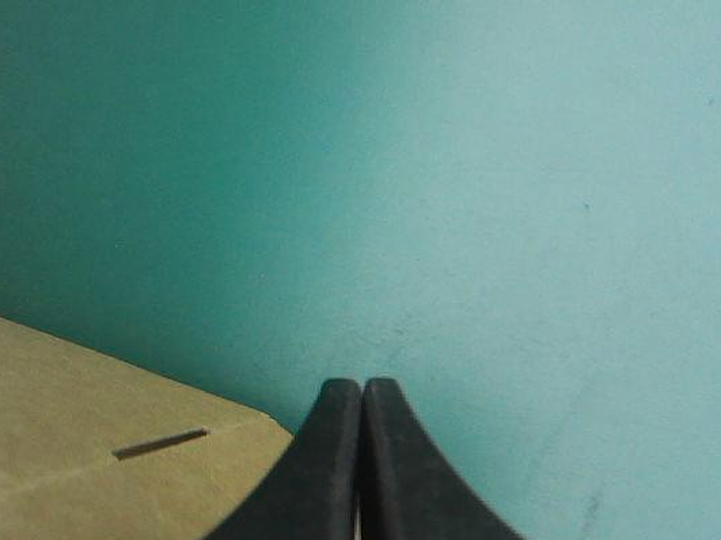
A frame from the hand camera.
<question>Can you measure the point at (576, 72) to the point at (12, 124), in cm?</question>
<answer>Somewhere around 32.4 centimeters.</answer>
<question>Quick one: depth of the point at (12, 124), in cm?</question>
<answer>That's 39.3 centimeters.</answer>
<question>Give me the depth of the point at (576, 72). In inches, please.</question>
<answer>14.5 inches from the camera.</answer>
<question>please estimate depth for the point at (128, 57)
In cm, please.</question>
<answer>Estimated at 39.5 centimeters.</answer>
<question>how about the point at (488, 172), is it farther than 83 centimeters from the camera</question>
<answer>No</answer>
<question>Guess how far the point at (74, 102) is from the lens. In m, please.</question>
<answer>Roughly 0.392 meters from the viewpoint.</answer>
